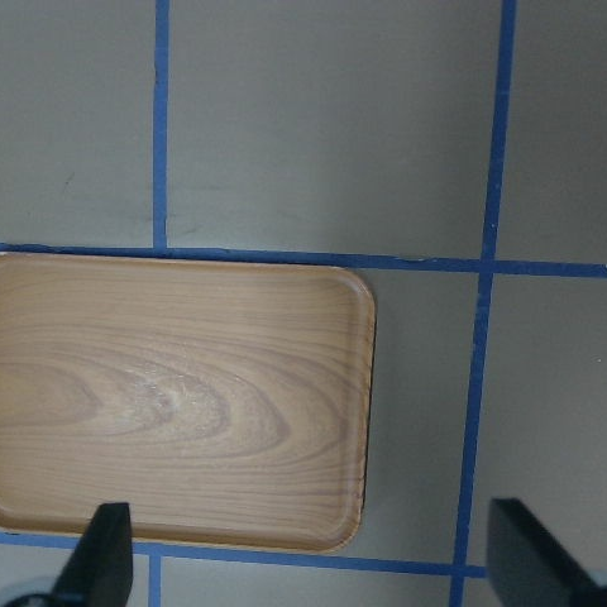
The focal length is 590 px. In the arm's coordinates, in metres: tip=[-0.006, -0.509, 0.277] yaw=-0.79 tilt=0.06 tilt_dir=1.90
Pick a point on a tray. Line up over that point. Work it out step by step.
Tray: pixel (187, 391)
Going straight down, the gripper lands at: (301, 348)
Offset right in the image ≈ -0.089 m
Offset up in the image ≈ -0.033 m
Image right, in the arm's axes = (cos(yaw), sin(yaw)) = (cos(-0.79), sin(-0.79)) = (0.704, -0.710)
Image up, in the arm's axes = (-sin(yaw), cos(yaw)) = (0.710, 0.704)
Move = offset right * image right + offset up * image up = -0.089 * (0.704, -0.710) + (-0.033) * (0.710, 0.704) = (-0.086, 0.040) m
Target = tip + move = (-0.006, -0.509) + (-0.086, 0.040) = (-0.092, -0.469) m
Distance to move = sqrt((-0.086)^2 + 0.040^2) = 0.095 m
Lined up before the move (within 0.02 m)? 0.095 >= 0.02, so no
